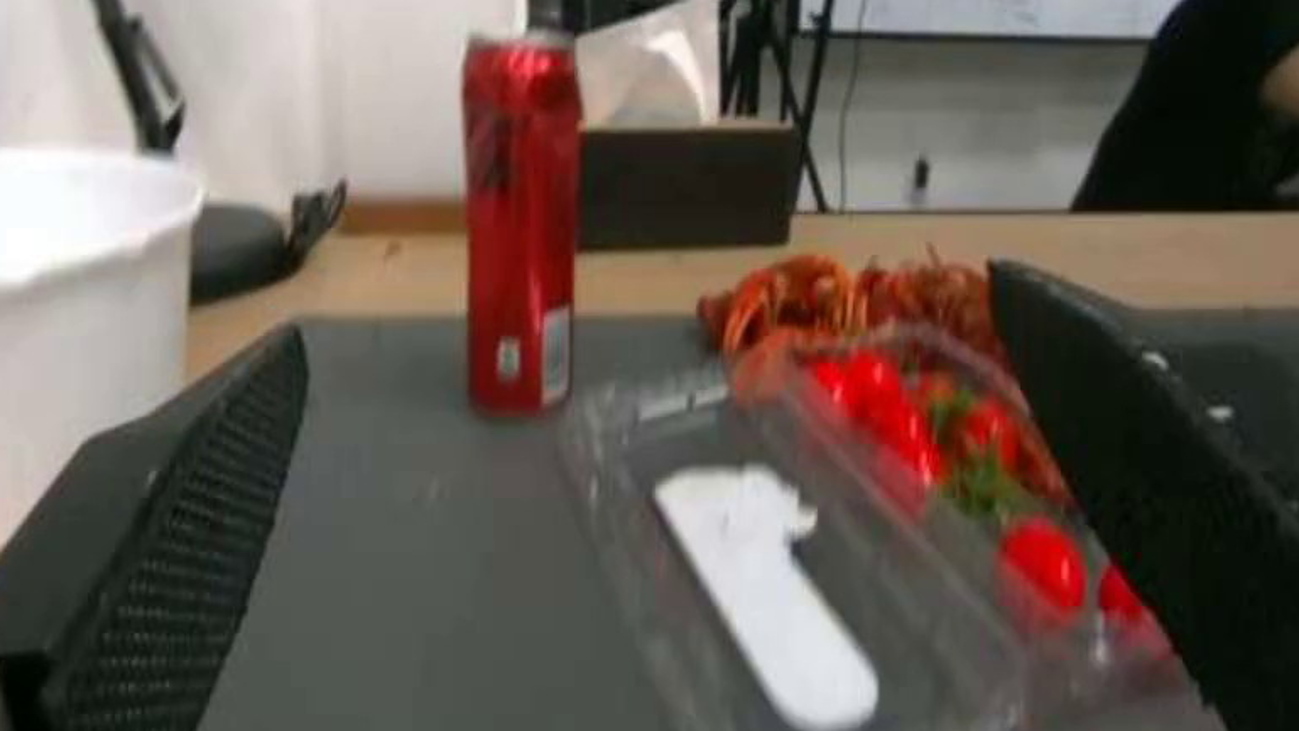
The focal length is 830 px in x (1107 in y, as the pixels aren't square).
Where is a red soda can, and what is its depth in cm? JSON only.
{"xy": [521, 86], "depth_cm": 37.9}
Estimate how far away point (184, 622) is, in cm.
8.8
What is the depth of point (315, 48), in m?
0.735
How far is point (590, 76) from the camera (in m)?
0.659
